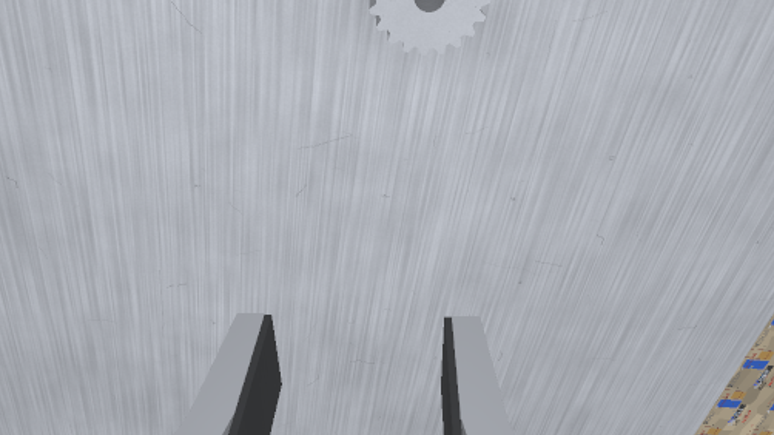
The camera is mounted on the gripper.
The gear: left or right of the hand?
Answer:
right
Where is the spot at pixel (689, 192) left-right relative to the gripper fingers, and how far? No need to be exact. Say it as you would aloud.
Answer:
right thirteen centimetres
the spot at pixel (367, 372) less than 40 centimetres from the end effector fingertips
Answer:
yes
In order to align with the spot at pixel (615, 273), should the arm translate left or right?
Answer:
right
Tell me whether the hand should shift up or down, as the wrist camera sees it, to point at the gear.
Answer:
up
How far does the arm still need to advance before the fingertips are even with the gear? No need to be exact. Say it as you would aloud.
Answer:
ten centimetres
